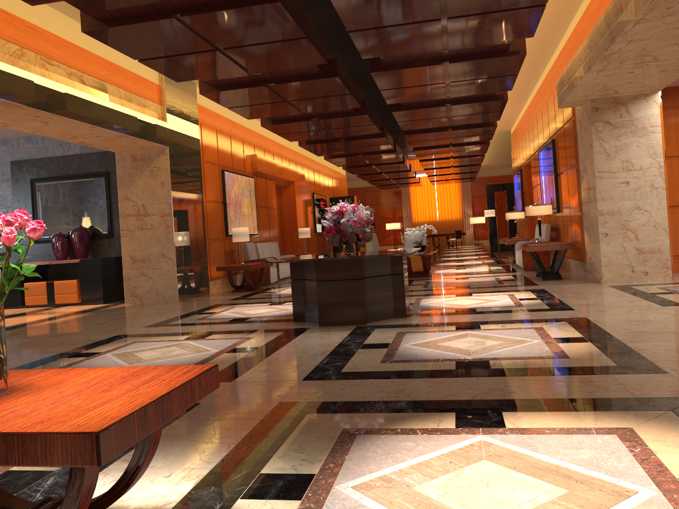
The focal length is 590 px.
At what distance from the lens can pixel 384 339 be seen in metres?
5.36

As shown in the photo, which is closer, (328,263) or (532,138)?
(328,263)

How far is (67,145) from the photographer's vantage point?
11.9 m

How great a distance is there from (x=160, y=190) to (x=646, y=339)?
817 cm

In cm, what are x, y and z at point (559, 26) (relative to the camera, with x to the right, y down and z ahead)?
(365, -338, 972)

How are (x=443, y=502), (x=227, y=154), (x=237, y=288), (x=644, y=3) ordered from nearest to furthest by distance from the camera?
1. (x=443, y=502)
2. (x=644, y=3)
3. (x=237, y=288)
4. (x=227, y=154)

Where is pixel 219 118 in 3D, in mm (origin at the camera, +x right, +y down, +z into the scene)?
(-2640, -2459, 12888)

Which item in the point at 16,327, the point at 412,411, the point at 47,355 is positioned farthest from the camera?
the point at 16,327

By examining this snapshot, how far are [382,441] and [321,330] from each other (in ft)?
11.2

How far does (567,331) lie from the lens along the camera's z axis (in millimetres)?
5137

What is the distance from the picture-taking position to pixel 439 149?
16999mm

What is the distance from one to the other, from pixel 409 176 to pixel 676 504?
75.7 ft

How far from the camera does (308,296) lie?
6715 millimetres

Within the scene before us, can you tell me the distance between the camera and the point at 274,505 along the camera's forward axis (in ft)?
7.01

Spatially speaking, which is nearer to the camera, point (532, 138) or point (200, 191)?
point (200, 191)

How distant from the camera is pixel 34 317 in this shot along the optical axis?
9.34 m

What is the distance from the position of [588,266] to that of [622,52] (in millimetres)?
4182

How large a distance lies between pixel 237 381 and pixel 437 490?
2209mm

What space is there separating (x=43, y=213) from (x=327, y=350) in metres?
9.25

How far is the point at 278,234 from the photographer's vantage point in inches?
701

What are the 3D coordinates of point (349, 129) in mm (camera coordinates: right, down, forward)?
(225, -2219, 12847)

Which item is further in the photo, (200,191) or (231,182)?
(231,182)

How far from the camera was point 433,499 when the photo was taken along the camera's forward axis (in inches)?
82.8
